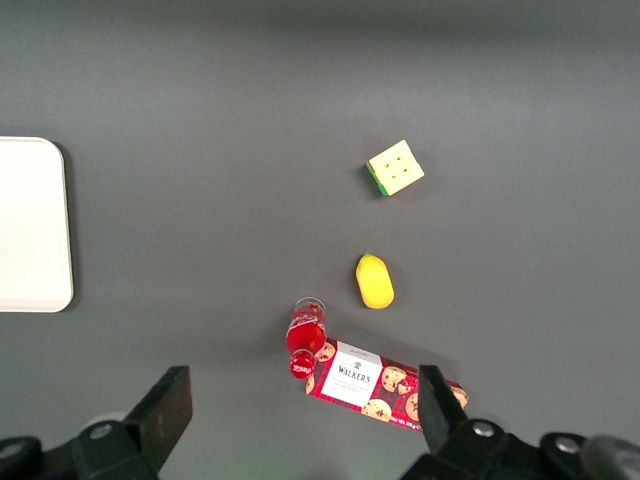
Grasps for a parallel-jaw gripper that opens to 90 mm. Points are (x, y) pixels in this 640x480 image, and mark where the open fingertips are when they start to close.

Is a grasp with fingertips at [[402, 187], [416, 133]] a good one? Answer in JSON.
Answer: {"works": false, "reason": "finger_hits_object"}

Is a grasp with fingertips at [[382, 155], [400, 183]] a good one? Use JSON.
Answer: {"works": false, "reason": "too_narrow"}

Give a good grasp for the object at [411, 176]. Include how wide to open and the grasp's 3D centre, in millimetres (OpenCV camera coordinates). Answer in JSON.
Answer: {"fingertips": [[369, 183], [415, 154]], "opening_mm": 78, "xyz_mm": [97, -103, 554]}

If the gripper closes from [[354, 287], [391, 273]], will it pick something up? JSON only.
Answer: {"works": true}

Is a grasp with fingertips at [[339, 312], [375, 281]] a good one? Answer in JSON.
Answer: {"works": false, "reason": "finger_hits_object"}

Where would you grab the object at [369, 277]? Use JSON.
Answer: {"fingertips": [[351, 285], [393, 274]]}

